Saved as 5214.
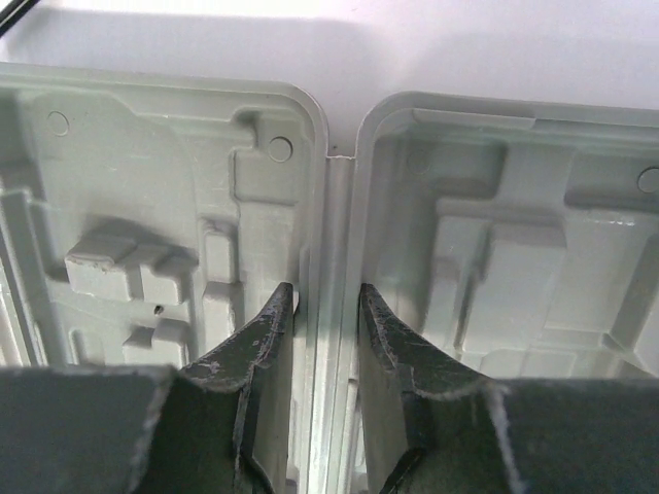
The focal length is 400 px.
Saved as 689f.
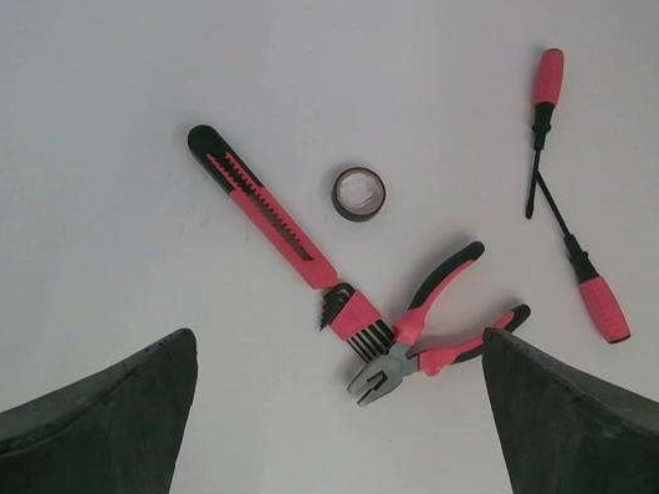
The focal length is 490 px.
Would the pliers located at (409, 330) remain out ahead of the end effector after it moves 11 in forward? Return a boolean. false
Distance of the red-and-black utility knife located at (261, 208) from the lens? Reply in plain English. From the lens, the red-and-black utility knife located at (261, 208) is about 14.3 in away.
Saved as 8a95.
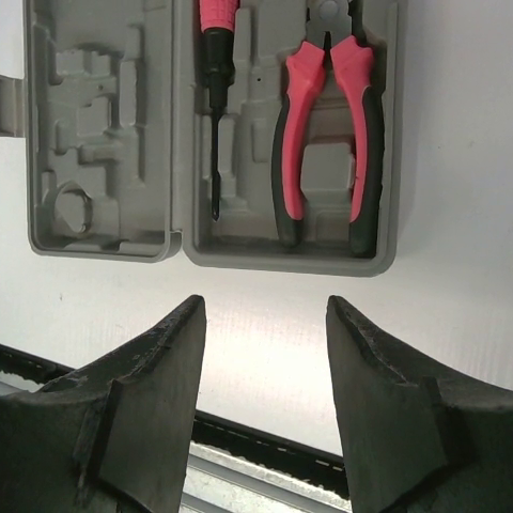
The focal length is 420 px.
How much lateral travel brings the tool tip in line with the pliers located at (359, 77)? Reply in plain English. Taken left-right from the claw, the pliers located at (359, 77) is located 1.8 in to the right.
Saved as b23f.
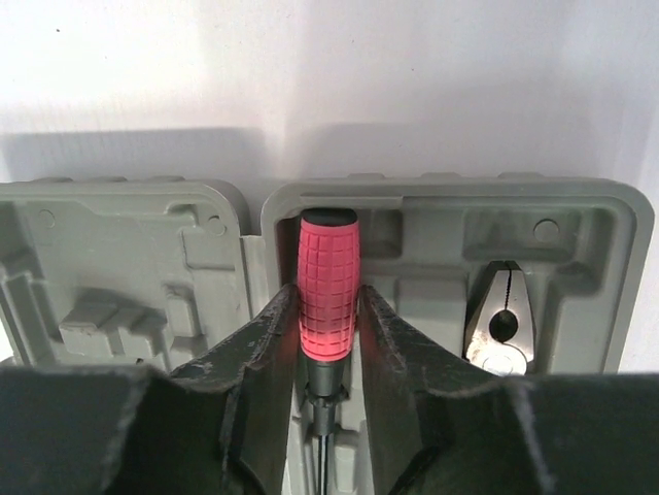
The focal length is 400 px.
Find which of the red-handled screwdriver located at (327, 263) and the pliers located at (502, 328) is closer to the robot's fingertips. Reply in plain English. Of the red-handled screwdriver located at (327, 263) and the pliers located at (502, 328), the manipulator's fingertips sit nearer to the red-handled screwdriver.
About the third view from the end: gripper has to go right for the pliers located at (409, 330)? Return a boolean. true
